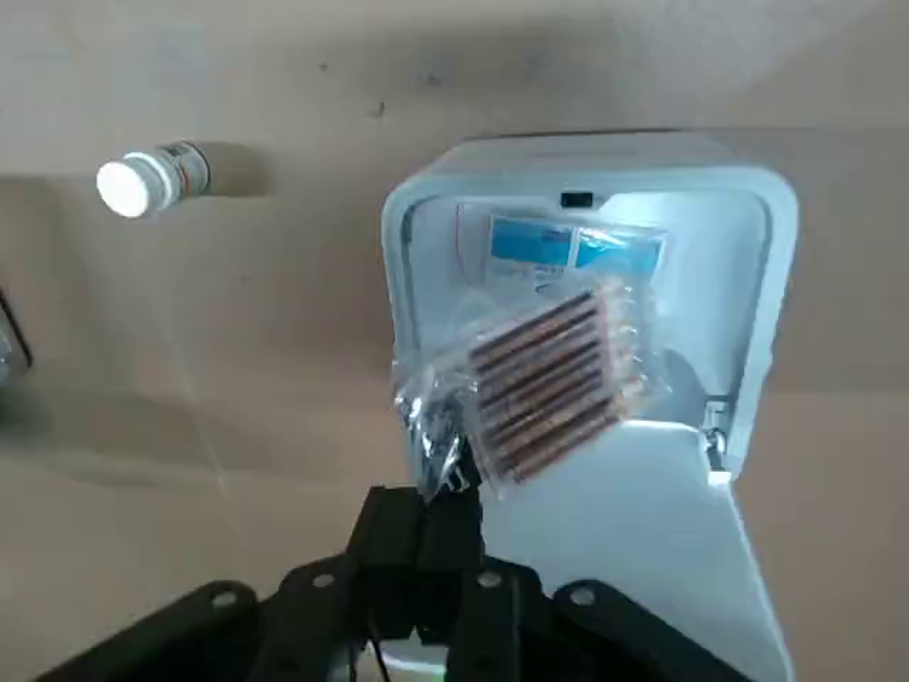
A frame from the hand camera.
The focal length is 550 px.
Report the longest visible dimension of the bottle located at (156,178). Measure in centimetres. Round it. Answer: Approx. 6 cm
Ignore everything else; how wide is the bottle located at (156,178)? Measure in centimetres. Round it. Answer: Approx. 3 cm
